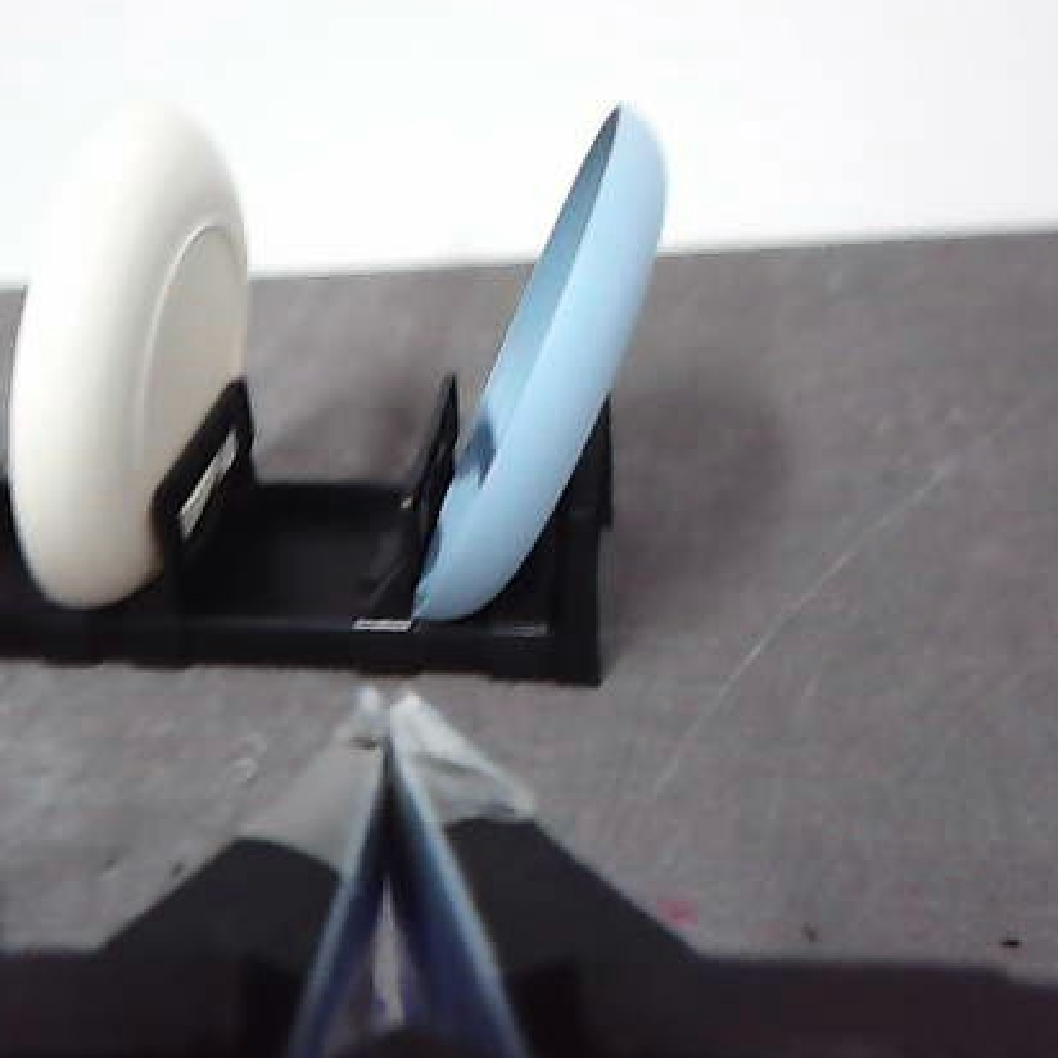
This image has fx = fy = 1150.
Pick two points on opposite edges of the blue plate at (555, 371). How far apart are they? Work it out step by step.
Physical span ≈ 18.0 cm
Edge pixels: (456, 618), (650, 131)
Apparent span = √((650 − 456)² + (618 − 131)²) = 524 px
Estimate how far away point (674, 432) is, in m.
0.58
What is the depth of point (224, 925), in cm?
8.3
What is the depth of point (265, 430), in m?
0.64
